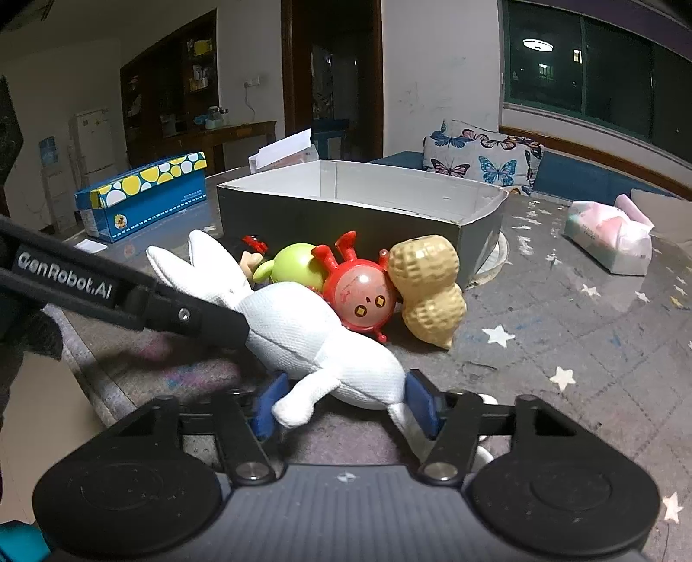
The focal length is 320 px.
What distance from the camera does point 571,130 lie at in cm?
166.0

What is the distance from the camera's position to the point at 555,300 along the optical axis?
0.824ft

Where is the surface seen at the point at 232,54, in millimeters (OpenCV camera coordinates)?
(-1029, -2222, 2144)

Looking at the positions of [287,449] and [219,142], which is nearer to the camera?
[287,449]

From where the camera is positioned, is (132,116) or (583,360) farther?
(132,116)

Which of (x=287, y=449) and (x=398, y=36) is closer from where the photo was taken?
(x=287, y=449)

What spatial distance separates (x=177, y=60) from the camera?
2.69 meters

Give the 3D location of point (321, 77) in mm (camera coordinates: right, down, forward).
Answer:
(-294, -2711, 3233)

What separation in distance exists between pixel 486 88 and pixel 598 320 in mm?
1993

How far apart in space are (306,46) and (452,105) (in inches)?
55.29

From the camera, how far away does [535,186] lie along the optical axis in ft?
5.09

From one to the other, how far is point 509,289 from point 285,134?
260.0 cm

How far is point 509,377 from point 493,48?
214.7 centimetres

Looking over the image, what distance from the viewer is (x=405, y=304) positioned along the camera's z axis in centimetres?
19.9

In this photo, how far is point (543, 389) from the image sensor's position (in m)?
0.17

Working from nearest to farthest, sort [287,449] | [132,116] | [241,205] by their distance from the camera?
[287,449], [241,205], [132,116]

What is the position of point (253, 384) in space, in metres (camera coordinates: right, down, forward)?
(-0.056, 0.051, 0.184)

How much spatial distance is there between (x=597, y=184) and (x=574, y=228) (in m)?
1.62

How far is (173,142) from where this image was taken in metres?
2.06

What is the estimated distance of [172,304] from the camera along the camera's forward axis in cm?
11.6

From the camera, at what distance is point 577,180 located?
4.624 feet

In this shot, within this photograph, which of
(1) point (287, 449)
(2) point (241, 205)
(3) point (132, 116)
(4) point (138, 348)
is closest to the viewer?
(1) point (287, 449)

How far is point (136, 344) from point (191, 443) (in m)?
0.12
